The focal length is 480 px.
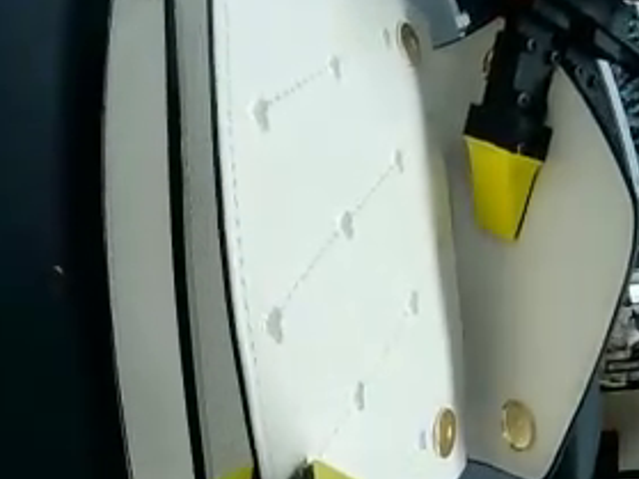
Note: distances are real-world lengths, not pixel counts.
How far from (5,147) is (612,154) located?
0.186m

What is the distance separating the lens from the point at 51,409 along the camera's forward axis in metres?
0.107

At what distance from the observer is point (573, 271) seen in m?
0.153

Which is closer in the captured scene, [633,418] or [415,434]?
[415,434]

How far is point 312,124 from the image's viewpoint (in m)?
0.126

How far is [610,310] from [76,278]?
165 mm

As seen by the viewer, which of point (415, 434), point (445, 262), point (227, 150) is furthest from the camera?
point (445, 262)

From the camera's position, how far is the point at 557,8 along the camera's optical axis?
147 mm

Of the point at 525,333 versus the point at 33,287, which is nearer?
the point at 33,287

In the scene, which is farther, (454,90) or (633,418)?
(633,418)

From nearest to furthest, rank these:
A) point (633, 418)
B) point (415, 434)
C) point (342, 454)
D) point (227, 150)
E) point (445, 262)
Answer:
point (227, 150), point (342, 454), point (415, 434), point (445, 262), point (633, 418)

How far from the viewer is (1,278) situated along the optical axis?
104 millimetres

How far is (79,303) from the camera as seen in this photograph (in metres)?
0.121

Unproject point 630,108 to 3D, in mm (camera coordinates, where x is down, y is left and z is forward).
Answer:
(-752, -1716, 2200)

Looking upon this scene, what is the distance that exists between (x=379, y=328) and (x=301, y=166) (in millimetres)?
55

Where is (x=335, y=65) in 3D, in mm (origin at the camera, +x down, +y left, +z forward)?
(-53, -5, 139)

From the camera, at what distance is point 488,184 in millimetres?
176

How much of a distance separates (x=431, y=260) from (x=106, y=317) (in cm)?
11.6

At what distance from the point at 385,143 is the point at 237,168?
7.2cm

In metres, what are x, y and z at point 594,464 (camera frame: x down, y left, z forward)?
(0.639, -0.836, 1.160)

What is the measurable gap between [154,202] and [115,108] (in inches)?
1.29

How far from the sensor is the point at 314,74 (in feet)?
0.426

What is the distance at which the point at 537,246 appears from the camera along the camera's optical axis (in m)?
0.168
